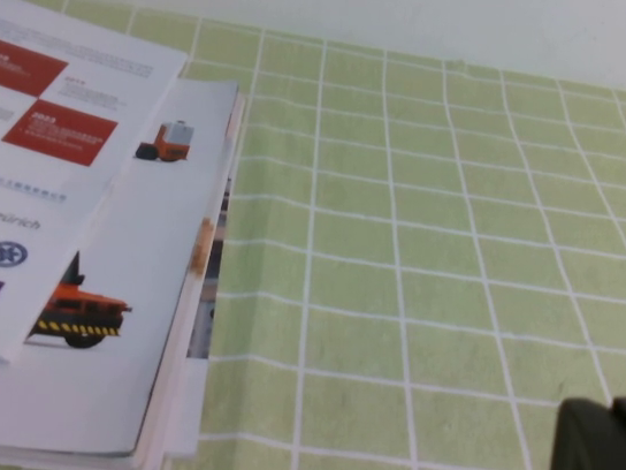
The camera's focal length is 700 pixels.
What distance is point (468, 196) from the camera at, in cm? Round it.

Depth: 45cm.

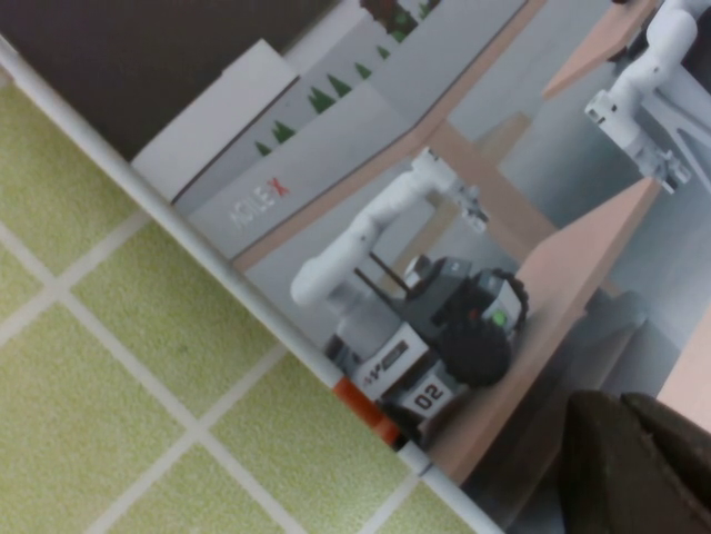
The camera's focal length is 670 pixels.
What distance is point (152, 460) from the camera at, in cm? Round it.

Depth: 14cm.

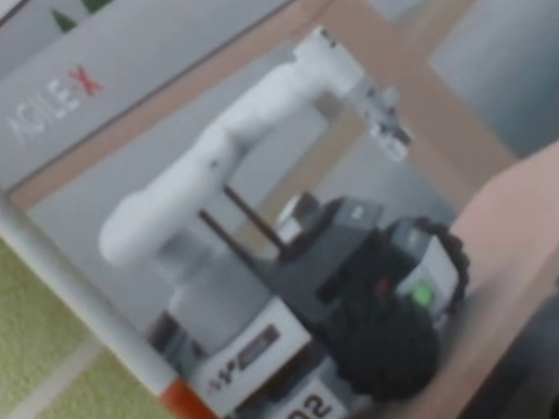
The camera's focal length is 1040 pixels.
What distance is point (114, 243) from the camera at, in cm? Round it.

Depth: 13cm.

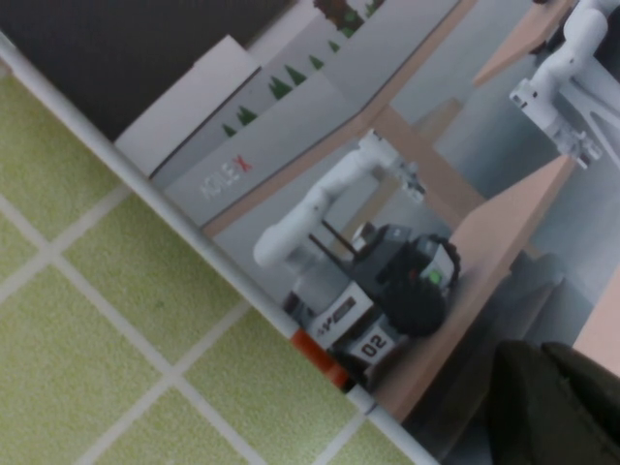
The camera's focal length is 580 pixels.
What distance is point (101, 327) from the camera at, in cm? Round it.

Depth: 14cm.

